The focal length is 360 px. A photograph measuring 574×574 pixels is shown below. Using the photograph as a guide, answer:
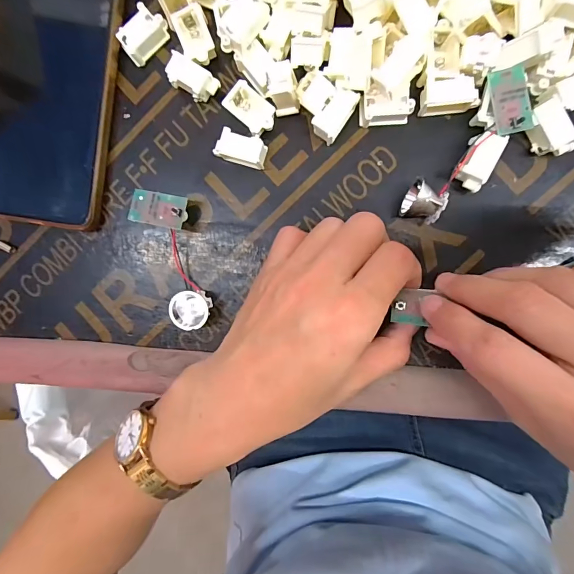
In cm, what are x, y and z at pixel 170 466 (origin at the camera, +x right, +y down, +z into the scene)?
(-5.9, 9.1, 18.3)

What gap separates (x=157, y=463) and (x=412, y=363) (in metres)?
0.15

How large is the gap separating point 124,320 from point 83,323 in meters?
0.03

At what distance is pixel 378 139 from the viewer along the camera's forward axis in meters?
0.21

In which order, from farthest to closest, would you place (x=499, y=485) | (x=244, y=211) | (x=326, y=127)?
(x=499, y=485), (x=244, y=211), (x=326, y=127)

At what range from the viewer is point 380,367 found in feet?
0.63

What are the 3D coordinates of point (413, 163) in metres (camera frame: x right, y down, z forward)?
(0.074, -0.072, 0.214)

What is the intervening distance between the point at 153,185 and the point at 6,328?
0.449ft

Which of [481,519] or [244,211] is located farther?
[481,519]

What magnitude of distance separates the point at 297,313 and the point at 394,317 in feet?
0.22

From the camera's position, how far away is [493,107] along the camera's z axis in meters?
0.19

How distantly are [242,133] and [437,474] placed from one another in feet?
1.09

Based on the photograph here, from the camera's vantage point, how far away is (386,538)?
0.855ft

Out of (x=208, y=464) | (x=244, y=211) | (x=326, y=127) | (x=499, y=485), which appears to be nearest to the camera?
(x=208, y=464)

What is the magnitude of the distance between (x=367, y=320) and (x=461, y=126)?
0.13m

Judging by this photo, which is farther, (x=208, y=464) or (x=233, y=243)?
(x=233, y=243)

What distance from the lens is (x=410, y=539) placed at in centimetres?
26.7

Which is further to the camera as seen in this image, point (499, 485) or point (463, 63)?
point (499, 485)

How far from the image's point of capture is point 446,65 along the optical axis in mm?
199

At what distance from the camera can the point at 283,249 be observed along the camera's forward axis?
19.4 centimetres

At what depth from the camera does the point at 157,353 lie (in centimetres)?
22.7

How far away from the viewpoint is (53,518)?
0.21 m

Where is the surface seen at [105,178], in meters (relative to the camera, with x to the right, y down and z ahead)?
(-0.113, -0.068, 0.221)
